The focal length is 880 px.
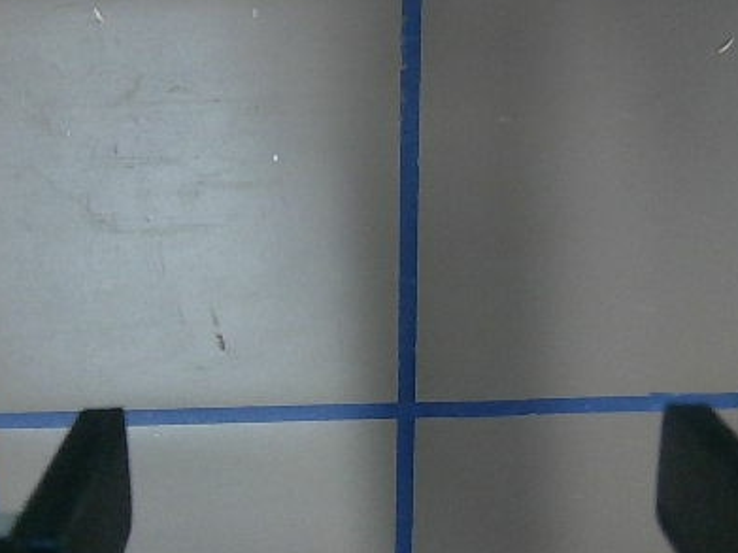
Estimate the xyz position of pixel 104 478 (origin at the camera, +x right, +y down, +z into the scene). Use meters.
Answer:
(-0.039, 0.030, 0.132)

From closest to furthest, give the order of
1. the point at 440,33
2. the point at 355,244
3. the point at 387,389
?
the point at 440,33 < the point at 355,244 < the point at 387,389

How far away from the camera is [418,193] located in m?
0.46

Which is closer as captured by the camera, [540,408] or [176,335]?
[176,335]

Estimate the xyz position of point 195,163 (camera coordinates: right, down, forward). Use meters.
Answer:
(-0.089, -0.058, 0.447)

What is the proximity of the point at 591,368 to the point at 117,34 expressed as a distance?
0.31 m

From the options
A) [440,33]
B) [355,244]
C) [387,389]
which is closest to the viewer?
[440,33]

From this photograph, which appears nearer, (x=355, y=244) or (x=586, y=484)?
(x=355, y=244)

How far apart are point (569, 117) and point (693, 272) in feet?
0.37

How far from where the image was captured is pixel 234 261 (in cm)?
46.6

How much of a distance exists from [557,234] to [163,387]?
0.23 meters

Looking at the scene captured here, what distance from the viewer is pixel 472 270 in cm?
47.8

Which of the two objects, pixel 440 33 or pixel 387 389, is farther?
pixel 387 389

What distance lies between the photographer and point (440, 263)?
47.5 centimetres

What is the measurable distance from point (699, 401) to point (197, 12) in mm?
348

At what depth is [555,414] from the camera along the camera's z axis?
0.51 metres

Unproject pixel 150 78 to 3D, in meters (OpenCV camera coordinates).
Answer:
(-0.109, -0.099, 0.430)

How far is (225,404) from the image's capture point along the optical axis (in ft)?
1.62

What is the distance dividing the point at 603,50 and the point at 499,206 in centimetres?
9.5

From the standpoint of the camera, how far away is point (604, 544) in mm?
542

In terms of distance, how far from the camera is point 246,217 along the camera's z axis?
1.505 ft

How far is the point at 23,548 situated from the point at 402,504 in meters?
0.43

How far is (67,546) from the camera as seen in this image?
0.11 metres
